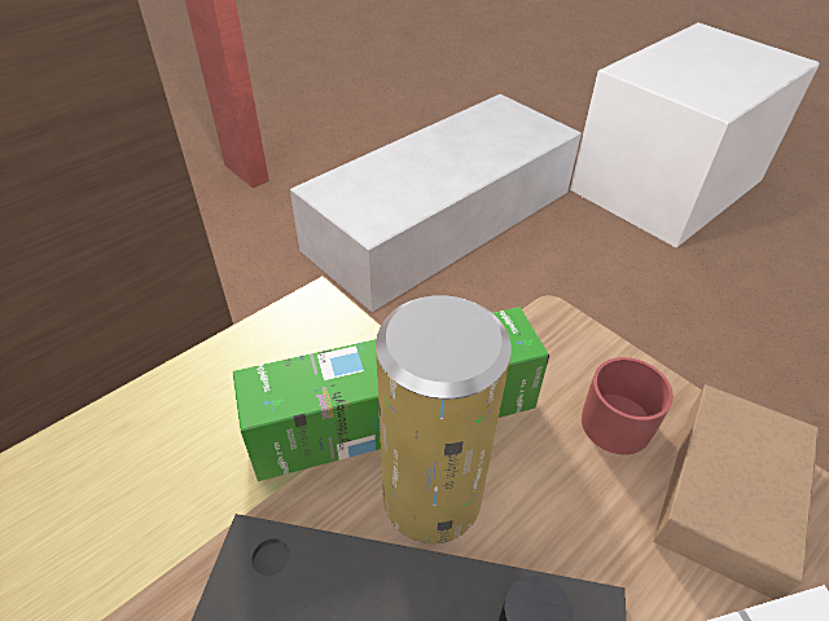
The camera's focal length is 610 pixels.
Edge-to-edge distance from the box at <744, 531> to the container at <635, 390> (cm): 1.5 centimeters
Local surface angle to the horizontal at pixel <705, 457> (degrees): 0°
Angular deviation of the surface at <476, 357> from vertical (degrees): 90°
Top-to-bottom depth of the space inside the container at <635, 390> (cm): 3.3 centimeters
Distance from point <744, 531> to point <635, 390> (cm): 9.8 centimeters
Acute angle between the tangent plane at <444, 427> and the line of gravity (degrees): 0°
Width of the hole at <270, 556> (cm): 1.8 centimeters
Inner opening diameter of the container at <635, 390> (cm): 4.0 centimeters
